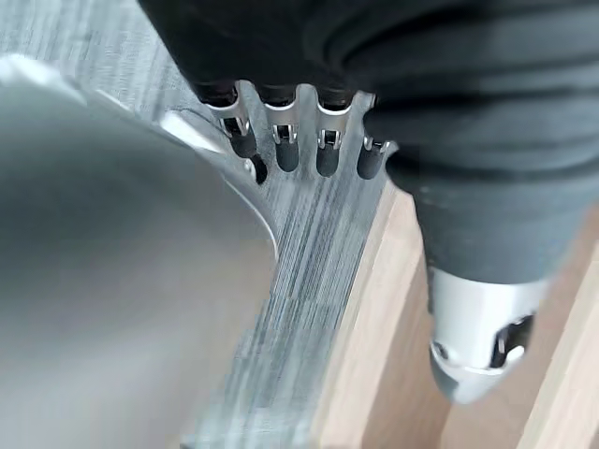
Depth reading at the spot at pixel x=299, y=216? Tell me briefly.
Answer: 58.9 cm, roughly.
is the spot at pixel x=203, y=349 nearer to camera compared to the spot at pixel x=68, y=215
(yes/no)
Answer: no
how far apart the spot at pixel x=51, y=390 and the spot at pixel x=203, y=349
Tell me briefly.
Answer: Best guess: 5.9 cm.
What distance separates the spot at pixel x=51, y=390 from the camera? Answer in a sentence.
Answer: It's roughly 7.0 cm from the lens.
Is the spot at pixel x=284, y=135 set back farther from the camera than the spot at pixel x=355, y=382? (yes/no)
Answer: no
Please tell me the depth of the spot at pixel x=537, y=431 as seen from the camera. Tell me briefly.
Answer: 26.2 cm or so.
